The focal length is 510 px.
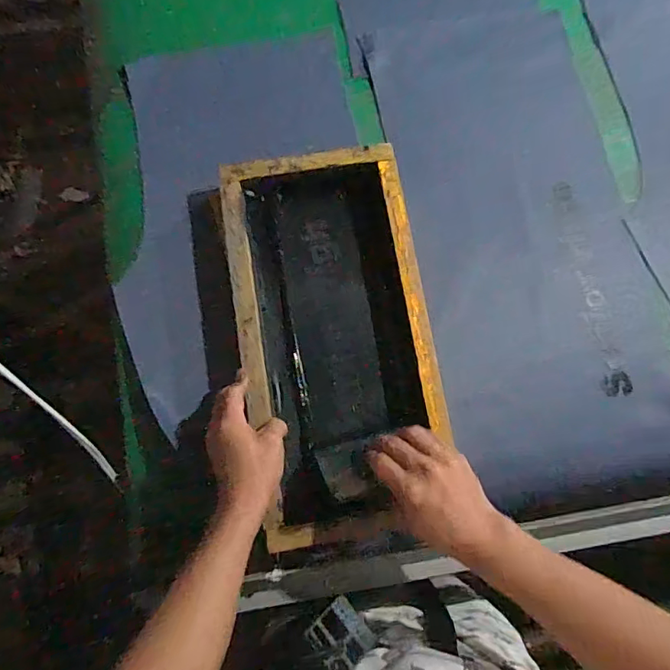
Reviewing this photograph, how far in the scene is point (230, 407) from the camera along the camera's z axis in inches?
19.62

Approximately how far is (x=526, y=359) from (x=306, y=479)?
0.320m

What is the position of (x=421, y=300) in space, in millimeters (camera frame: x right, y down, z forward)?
(99, -38, 596)

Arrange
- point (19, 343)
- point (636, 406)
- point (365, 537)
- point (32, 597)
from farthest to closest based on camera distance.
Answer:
point (19, 343)
point (32, 597)
point (636, 406)
point (365, 537)

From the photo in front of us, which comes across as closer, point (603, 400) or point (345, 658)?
point (345, 658)

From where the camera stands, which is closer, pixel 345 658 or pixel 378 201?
pixel 345 658

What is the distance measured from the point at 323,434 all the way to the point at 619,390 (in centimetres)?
35.8

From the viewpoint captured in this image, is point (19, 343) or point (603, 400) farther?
point (19, 343)

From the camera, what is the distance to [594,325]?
2.080ft

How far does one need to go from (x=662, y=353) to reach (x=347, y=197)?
0.426 meters

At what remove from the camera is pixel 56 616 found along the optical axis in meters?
1.333

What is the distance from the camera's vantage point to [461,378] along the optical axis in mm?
680

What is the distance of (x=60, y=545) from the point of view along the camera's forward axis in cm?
139.9

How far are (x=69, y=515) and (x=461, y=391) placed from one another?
1307 millimetres

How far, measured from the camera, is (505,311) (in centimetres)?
65.7

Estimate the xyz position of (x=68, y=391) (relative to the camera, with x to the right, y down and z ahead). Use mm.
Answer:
(-984, 208, 1842)

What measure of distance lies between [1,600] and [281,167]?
4.292 ft

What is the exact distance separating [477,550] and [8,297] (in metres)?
1.821

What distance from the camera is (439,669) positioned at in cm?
43.2

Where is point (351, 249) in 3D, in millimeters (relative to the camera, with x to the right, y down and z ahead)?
(19, -103, 636)

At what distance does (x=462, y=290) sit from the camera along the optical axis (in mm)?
666

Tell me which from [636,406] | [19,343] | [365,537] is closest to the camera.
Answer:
[365,537]

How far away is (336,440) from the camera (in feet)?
1.883
